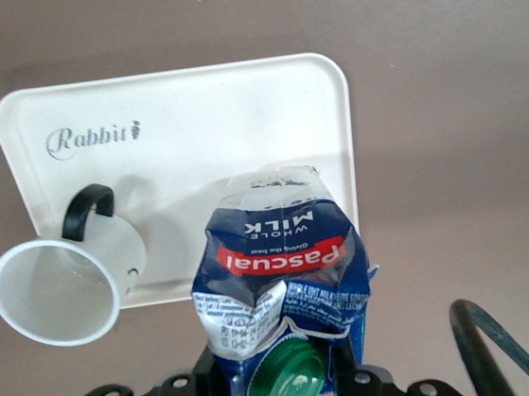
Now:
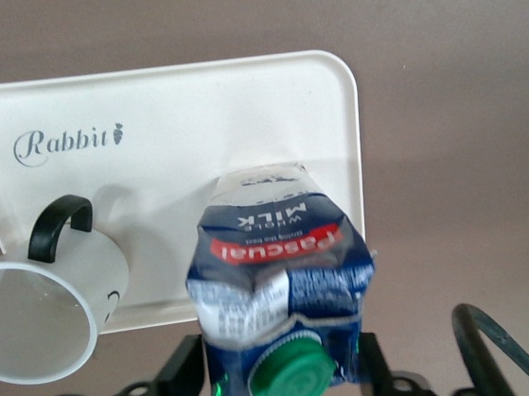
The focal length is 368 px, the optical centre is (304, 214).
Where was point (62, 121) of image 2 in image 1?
[87, 119]
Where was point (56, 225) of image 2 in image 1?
[84, 209]
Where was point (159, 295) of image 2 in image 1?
[173, 274]
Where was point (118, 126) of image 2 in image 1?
[136, 123]
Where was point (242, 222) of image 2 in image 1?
moved
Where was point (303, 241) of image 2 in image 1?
moved
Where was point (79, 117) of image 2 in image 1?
[101, 116]
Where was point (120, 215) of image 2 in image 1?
[138, 203]
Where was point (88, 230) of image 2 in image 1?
[110, 215]
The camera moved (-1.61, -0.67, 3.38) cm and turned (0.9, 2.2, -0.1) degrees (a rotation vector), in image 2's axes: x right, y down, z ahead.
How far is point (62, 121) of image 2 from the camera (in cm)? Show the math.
Same point in image 1: (87, 119)
Lens distortion: small
Corrected for the turn = (87, 119) rotated by (-0.9, -2.2, 0.1) degrees = (69, 123)
Parallax in x = 69 - 62 = 7 px, too small to triangulate
Estimated depth: about 28.3 cm
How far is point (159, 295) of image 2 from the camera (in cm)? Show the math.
Same point in image 1: (173, 274)
Lens distortion: small
Corrected for the turn = (173, 274) rotated by (-0.9, -2.2, 0.1) degrees = (156, 281)
Parallax in y = 281 - 295 = -14 px
Pixels from centre = 281 - 214 = 67 px
Depth = (focal length * move down - pixels from centre * move ahead) / parallax = (368 * (-0.67) - 67 * 3.38) / (-14) = (-246.56 - 226.46) / (-14) = -473.02 / (-14) = 33.8 cm
